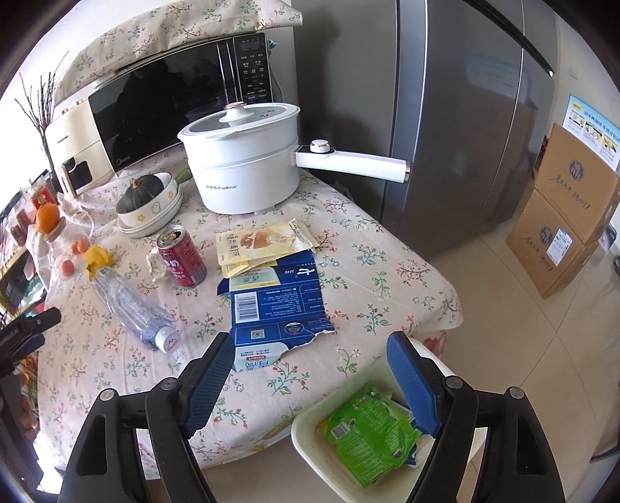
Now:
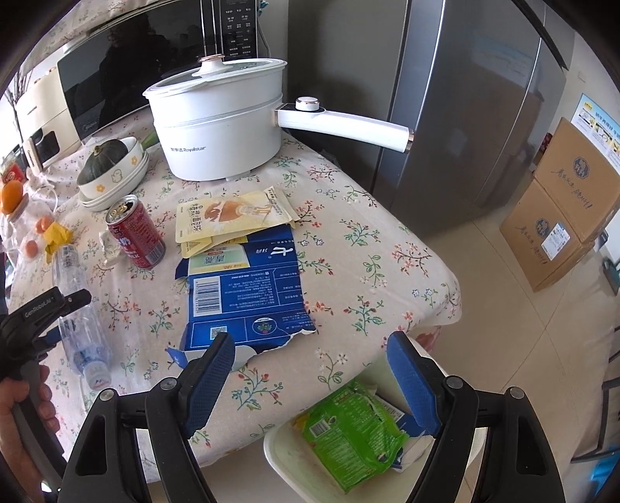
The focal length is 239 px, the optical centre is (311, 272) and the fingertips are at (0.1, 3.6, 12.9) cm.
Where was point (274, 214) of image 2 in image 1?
[298, 242]
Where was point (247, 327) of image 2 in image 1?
[280, 329]
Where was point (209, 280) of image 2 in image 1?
[247, 295]
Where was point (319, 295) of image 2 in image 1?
[336, 304]
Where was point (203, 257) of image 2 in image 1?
[241, 277]
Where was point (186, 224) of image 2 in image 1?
[226, 251]
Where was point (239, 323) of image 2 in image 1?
[273, 327]
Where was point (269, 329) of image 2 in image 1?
[298, 330]
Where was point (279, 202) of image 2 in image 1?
[301, 231]
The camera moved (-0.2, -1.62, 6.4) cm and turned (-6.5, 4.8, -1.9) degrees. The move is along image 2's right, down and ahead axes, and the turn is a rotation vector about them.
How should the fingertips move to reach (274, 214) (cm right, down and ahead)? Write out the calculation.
Same point in image 1: (298, 242)
Lens distortion: small
Corrected for the turn = (298, 242) rotated by (6.5, -4.8, 1.9) degrees = (279, 213)
Parallax in x = 279 - 274 = 5 px, too small to triangulate
Depth ≈ 28.4 cm
Right of the camera ≈ -4.5 cm
Down from the camera ≈ -7.1 cm
Offset = (right, down, depth) - fingertips = (-4.5, -7.1, 28.4) - (0.1, 3.6, 12.9) = (-4.6, -10.7, 15.5) cm
Between the fingers? no
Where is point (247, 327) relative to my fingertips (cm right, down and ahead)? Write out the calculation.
Same point in image 1: (280, 329)
Lens distortion: small
Corrected for the turn = (280, 329) rotated by (6.5, -4.8, 1.9) degrees = (259, 300)
Parallax in y = 300 - 327 = -27 px
Pixels from centre = 300 - 272 = 28 px
Depth = (focal length * move down - pixels from centre * move ahead) / parallax = (239 * (-1.62) - 28 * 6.4) / (-27) = (-387.18 - 179.2) / (-27) = -566.38 / (-27) = 21.0 cm
Right of the camera ≈ -5.9 cm
Down from the camera ≈ 5.1 cm
Offset = (right, down, depth) - fingertips = (-5.9, 5.1, 21.0) - (0.1, 3.6, 12.9) = (-6.0, 1.5, 8.1) cm
Between the fingers? no
